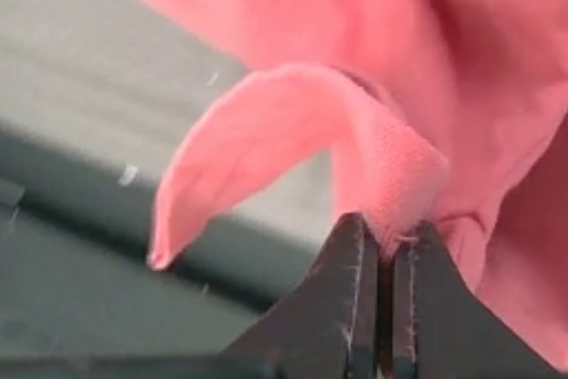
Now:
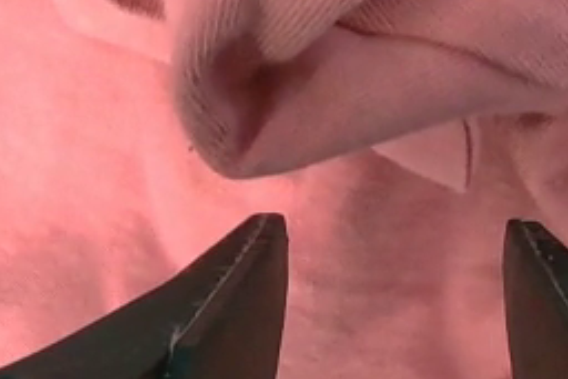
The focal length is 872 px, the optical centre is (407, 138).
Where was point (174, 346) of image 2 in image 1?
on the gripper
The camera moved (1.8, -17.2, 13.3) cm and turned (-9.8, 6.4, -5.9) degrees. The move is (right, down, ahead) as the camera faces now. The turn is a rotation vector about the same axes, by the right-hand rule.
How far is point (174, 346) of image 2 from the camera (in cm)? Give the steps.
Same point in image 1: it moves with the camera, so can't triangulate
Depth by eye: about 8.8 cm
